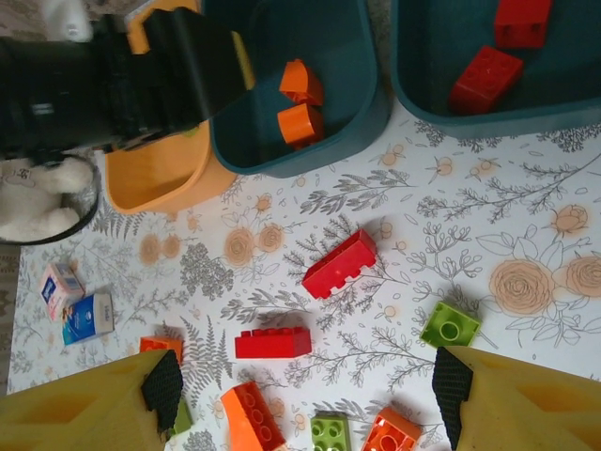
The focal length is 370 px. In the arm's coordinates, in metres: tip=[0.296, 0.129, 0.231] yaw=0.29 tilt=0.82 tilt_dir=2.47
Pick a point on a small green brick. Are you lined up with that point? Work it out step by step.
Small green brick: pixel (449, 328)
Going straight down, the gripper lands at: (449, 322)
Offset right in the picture: about -0.001 m
Offset up in the picture: about -0.004 m
Picture right, in the arm's axes = (cos(yaw), sin(yaw)) = (cos(0.29), sin(0.29)) = (0.958, 0.286)
Picture up, in the arm's axes = (-sin(yaw), cos(yaw)) = (-0.286, 0.958)
Move = offset right * picture right + offset up * picture up = -0.001 * (0.958, 0.286) + (-0.004) * (-0.286, 0.958) = (0.000, -0.004) m
Goal = tip + move = (0.296, 0.129) + (0.000, -0.004) = (0.296, 0.125) m
Length of the move = sqrt(0.000^2 + (-0.004)^2) = 0.004 m
Lined up (within 0.02 m)? 0.004 < 0.02, so yes
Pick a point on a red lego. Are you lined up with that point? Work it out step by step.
Red lego: pixel (493, 72)
Going straight down, the gripper lands at: (449, 322)
Offset right in the picture: about 0.048 m
Offset up in the picture: about 0.177 m
Picture right, in the arm's axes = (cos(yaw), sin(yaw)) = (cos(0.29), sin(0.29)) = (0.958, 0.286)
Picture up, in the arm's axes = (-sin(yaw), cos(yaw)) = (-0.286, 0.958)
Move = offset right * picture right + offset up * picture up = 0.048 * (0.958, 0.286) + 0.177 * (-0.286, 0.958) = (-0.005, 0.183) m
Goal = tip + move = (0.296, 0.129) + (-0.005, 0.183) = (0.291, 0.312) m
Length of the move = sqrt((-0.005)^2 + 0.183^2) = 0.183 m
Lined up (within 0.02 m)? 0.183 >= 0.02, so no
